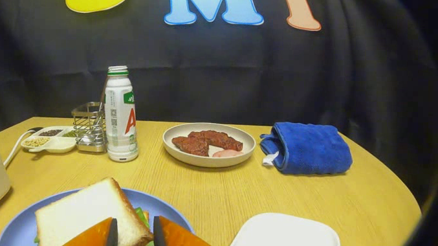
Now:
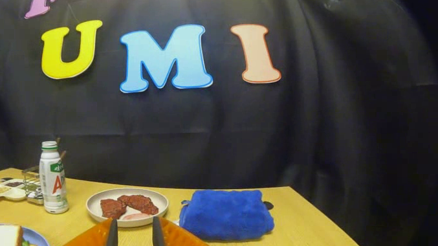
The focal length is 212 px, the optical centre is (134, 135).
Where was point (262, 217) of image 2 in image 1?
[348, 150]
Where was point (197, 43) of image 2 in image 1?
out of view
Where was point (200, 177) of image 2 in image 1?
[254, 113]
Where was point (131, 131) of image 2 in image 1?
[181, 65]
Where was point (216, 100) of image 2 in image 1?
[266, 39]
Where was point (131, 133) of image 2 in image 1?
[180, 68]
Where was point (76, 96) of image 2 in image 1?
[112, 30]
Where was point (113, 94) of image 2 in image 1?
[157, 26]
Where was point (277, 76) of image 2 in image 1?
[318, 26]
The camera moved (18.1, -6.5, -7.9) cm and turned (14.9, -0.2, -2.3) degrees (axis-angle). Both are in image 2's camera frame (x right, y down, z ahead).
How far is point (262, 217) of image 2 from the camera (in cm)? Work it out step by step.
In image 1: (348, 150)
Lens distortion: too large to triangulate
Depth ≈ 31.8 cm
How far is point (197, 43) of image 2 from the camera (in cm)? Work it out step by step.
In image 1: out of view, so can't triangulate
Depth ≈ 72.4 cm
